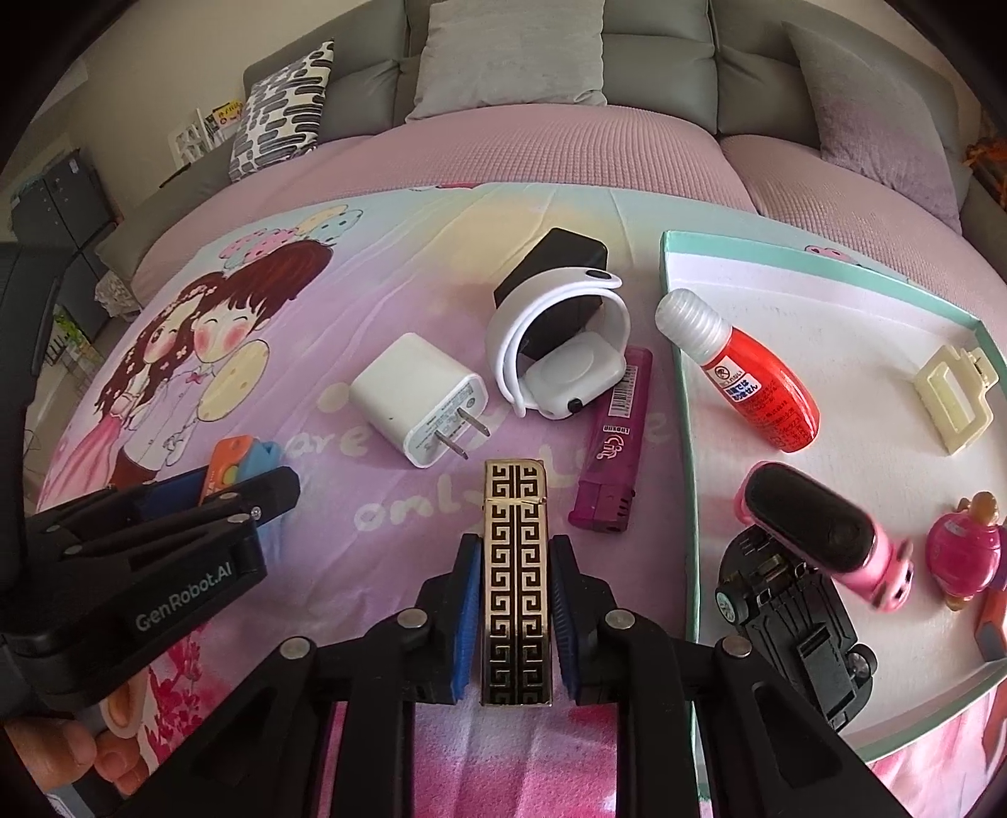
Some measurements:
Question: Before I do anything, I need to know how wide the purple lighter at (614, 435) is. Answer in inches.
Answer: 0.8 in

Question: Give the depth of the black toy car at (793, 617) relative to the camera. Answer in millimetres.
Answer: 77 mm

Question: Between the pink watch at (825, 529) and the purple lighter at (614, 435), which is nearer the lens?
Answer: The pink watch

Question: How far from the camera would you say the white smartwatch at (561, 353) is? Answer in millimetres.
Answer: 155 mm

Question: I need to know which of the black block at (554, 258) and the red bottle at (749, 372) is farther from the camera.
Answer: The black block

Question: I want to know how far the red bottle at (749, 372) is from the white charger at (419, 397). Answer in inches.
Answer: 4.6 in

